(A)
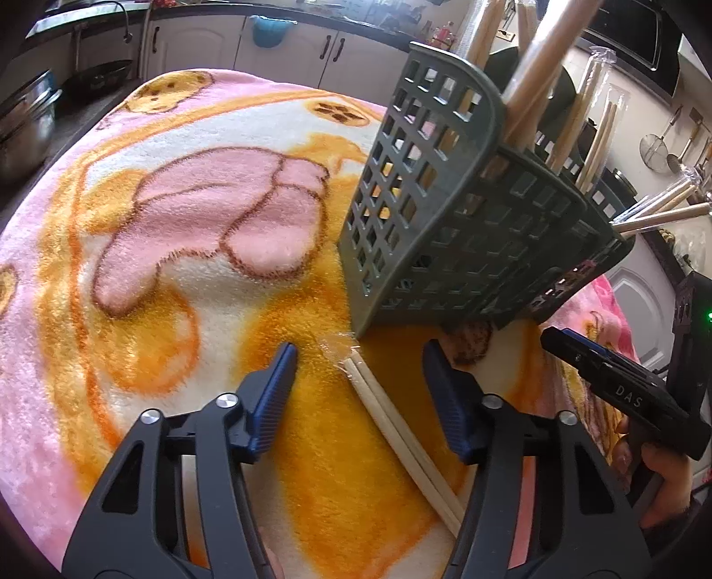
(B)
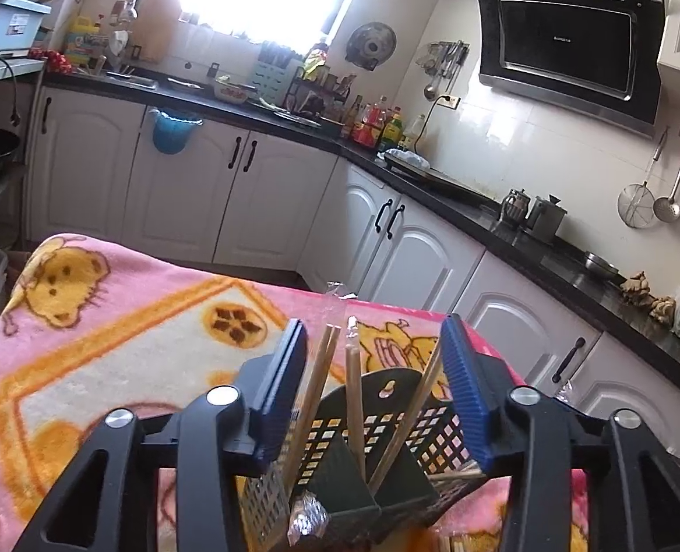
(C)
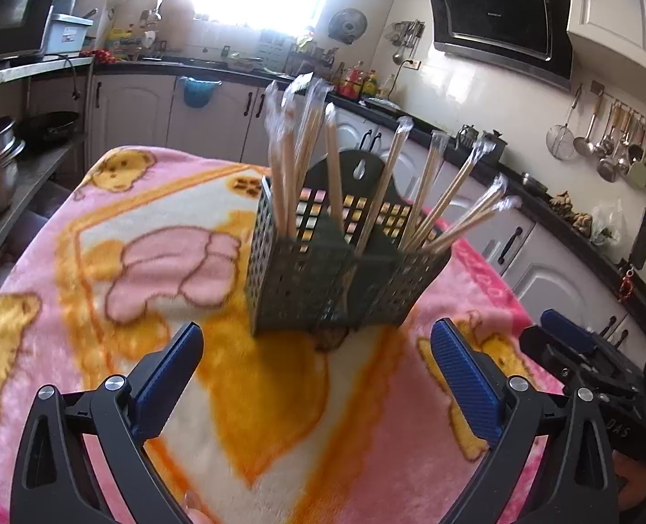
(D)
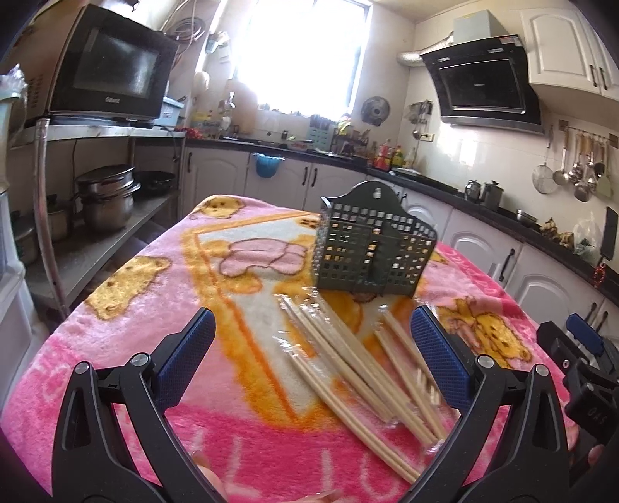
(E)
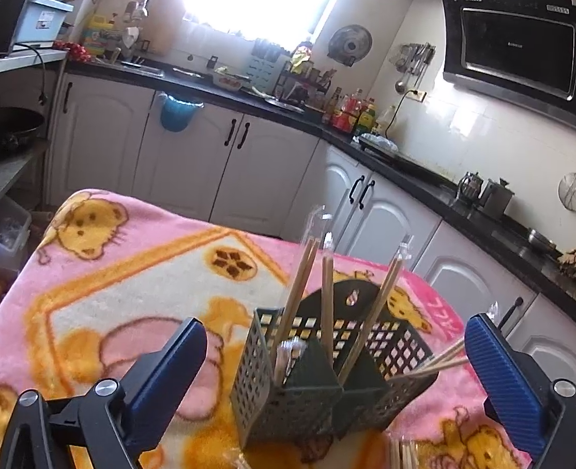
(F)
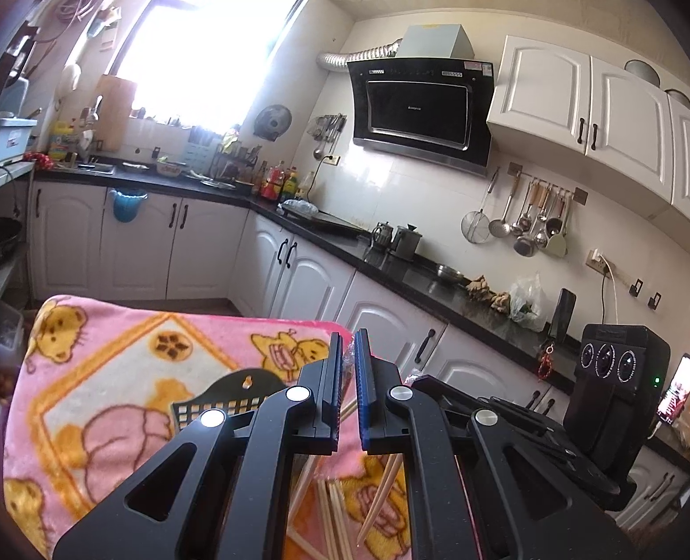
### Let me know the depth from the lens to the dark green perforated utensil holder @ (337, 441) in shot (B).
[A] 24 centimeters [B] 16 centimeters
[A]

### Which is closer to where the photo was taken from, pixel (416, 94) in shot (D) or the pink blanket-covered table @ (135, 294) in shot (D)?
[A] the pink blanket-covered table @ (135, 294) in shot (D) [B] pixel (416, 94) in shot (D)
[A]

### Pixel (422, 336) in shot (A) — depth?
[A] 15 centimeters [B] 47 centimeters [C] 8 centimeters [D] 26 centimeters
[A]

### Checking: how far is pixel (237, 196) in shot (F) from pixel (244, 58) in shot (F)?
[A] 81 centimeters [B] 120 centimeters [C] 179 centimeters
[B]

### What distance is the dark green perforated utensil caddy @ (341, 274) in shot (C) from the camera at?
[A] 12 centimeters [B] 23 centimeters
[B]

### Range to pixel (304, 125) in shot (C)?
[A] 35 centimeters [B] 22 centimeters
[B]

